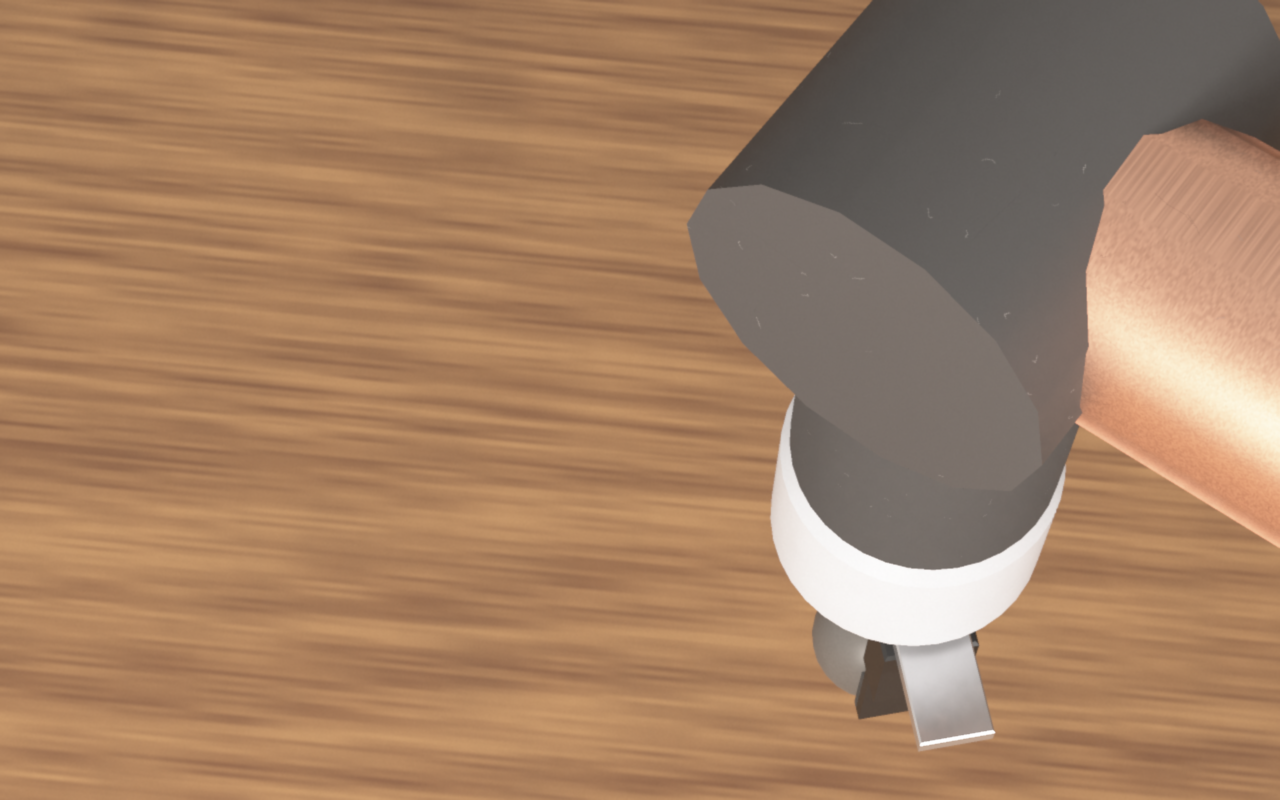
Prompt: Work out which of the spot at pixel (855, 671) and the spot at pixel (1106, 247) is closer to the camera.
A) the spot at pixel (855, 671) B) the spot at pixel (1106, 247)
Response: B

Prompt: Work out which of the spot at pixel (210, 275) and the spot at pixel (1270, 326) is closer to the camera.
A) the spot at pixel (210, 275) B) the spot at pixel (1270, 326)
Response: B

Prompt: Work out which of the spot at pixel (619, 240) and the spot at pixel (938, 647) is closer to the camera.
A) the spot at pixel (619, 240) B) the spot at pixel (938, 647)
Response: B

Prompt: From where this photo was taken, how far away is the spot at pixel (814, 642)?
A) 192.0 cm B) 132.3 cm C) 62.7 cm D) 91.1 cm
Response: D

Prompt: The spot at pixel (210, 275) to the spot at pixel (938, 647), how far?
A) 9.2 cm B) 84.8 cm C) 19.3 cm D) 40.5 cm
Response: D

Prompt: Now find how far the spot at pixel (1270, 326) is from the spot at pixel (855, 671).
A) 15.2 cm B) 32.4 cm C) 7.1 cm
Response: B

